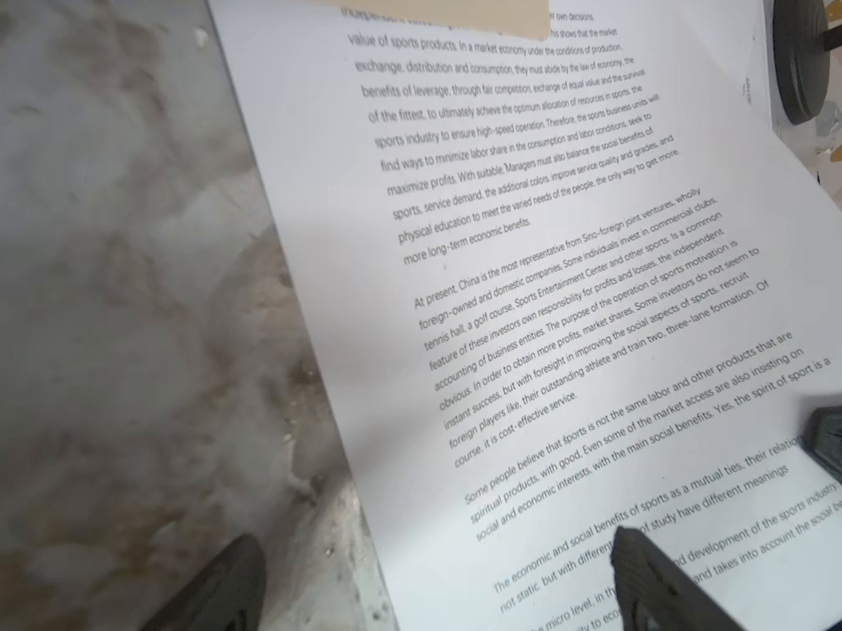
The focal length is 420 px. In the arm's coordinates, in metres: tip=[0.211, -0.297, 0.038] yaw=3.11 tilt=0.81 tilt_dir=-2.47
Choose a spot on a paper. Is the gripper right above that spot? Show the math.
Paper: pixel (591, 291)
Where the gripper would land: (370, 516)
Error right in the picture ≈ 0.084 m
Error up in the picture ≈ 0.062 m
Picture right, in the arm's axes = (cos(yaw), sin(yaw)) = (cos(3.11), sin(3.11)) = (-1.000, 0.032)
Picture up, in the arm's axes = (-sin(yaw), cos(yaw)) = (-0.032, -1.000)
Move = error right * picture right + error up * picture up = 0.084 * (-1.000, 0.032) + 0.062 * (-0.032, -1.000) = (-0.086, -0.059) m
Goal = tip + move = (0.211, -0.297) + (-0.086, -0.059) = (0.125, -0.356) m
Distance to move = sqrt((-0.086)^2 + (-0.059)^2) = 0.104 m
Lined up (within 0.02 m)? 0.104 >= 0.02, so no
